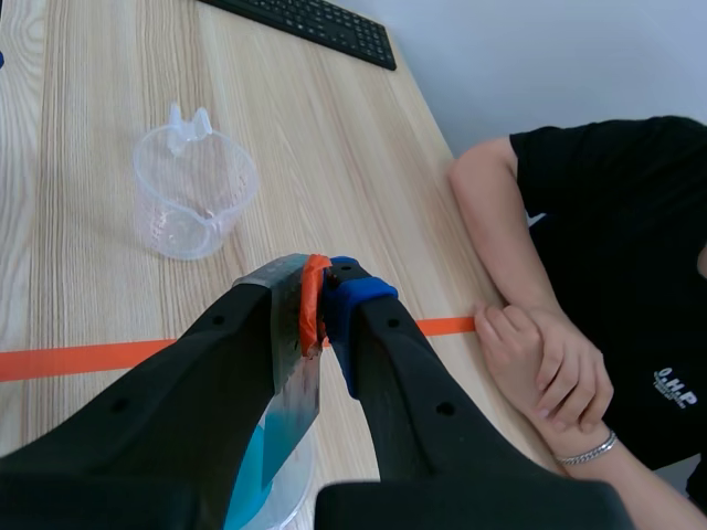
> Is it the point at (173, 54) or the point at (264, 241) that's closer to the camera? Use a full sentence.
Between the point at (173, 54) and the point at (264, 241), the lens is nearest to the point at (264, 241).
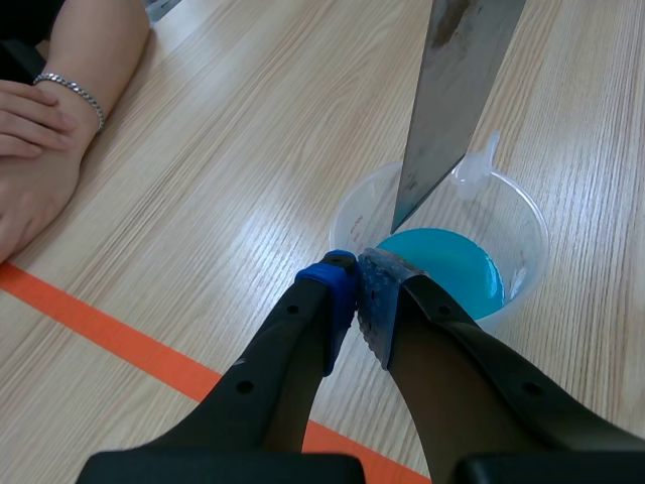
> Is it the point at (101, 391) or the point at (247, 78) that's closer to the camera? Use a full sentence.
Between the point at (101, 391) and the point at (247, 78), the lens is nearest to the point at (101, 391).
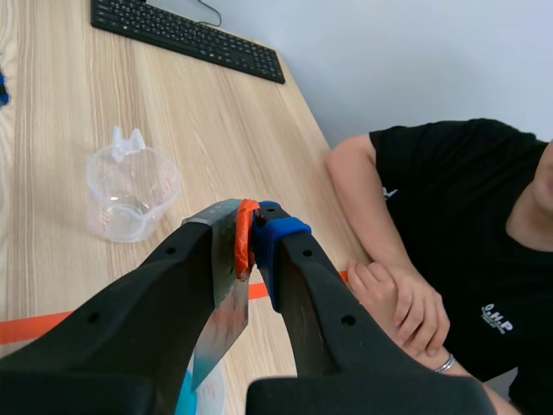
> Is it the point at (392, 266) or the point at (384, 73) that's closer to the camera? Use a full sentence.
Between the point at (392, 266) and the point at (384, 73), the lens is nearest to the point at (392, 266).
